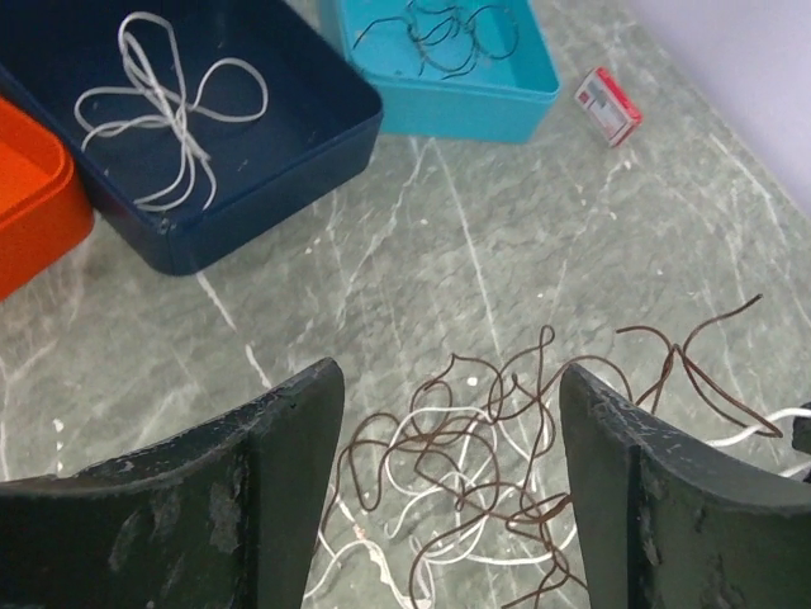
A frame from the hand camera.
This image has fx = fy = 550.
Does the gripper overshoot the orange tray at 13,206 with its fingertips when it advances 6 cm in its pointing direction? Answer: no
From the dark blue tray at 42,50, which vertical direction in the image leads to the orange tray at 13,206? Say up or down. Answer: down
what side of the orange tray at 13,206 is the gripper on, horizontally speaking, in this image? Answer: right
